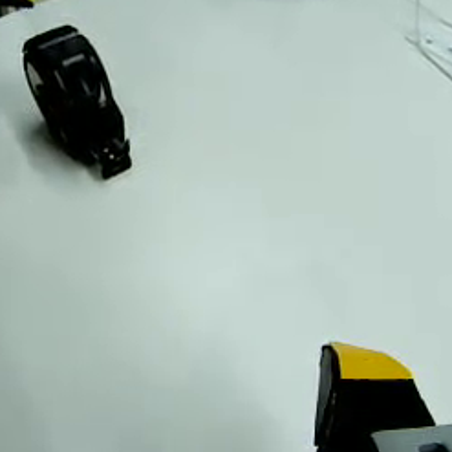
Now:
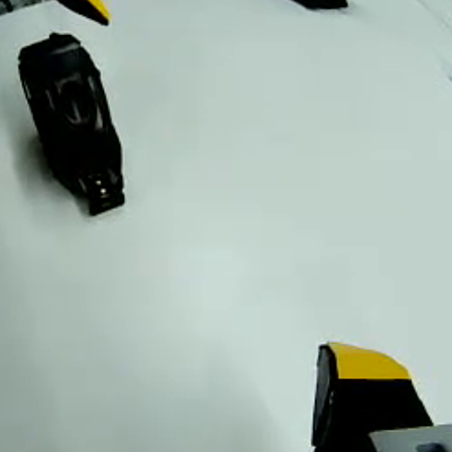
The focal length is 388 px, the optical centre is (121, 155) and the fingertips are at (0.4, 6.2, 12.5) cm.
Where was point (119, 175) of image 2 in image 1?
[124, 141]
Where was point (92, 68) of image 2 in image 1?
[92, 50]
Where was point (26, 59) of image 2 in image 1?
[30, 49]
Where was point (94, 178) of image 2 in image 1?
[102, 147]
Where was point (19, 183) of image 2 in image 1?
[27, 163]
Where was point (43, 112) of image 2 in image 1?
[50, 93]
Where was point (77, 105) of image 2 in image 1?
[85, 81]
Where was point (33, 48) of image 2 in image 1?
[36, 39]
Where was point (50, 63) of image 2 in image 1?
[54, 48]
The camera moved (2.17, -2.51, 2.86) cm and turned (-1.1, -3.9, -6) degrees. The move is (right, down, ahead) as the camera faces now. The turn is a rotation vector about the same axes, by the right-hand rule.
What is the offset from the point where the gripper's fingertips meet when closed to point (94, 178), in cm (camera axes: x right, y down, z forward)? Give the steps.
In image 1: (102, 147)
Lens distortion: small
Without the rotation = (102, 147) rotated by (1.1, 3.9, 6) degrees = (130, 139)
Shift in y = 139 - 178 = -39 px
Pixels from centre = 139 - 155 = -16 px
Depth = (focal length * move down - pixels from centre * move ahead) / shift = (388 * (-2.51) - (-16) * 2.86) / (-39) = (-973.88 - (-45.76)) / (-39) = -928.12 / (-39) = 23.8 cm
Right of the camera = (x - centre x) * depth / focal length = (94 - 121) * 23.8 / 388 = -1.7 cm
Down from the camera = (y - centre y) * depth / focal length = (178 - 155) * 23.8 / 388 = 1.4 cm
Offset = (right, down, depth) - fingertips = (-1.7, 1.4, 23.8) - (0.4, 6.2, 12.5) = (-2.1, -4.8, 11.3) cm
Between the fingers? no
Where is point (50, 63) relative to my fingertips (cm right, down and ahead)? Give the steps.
In image 1: (54, 48)
Lens distortion: small
Without the rotation = (54, 48) rotated by (1.1, 3.9, 6) degrees = (92, 36)
Shift in x = 92 - 50 = 42 px
Pixels from centre = 92 - 121 = -29 px
Depth = (focal length * move right - pixels from centre * move ahead) / shift = (388 * 2.17 - (-29) * 2.86) / 42 = (841.96 - (-82.94)) / 42 = 924.9 / 42 = 22.0 cm
Right of the camera ~ -4.1 cm
Down from the camera ~ -5.4 cm
Offset = (right, down, depth) - fingertips = (-4.1, -5.4, 22.0) - (0.4, 6.2, 12.5) = (-4.5, -11.6, 9.5) cm
Between the fingers? no
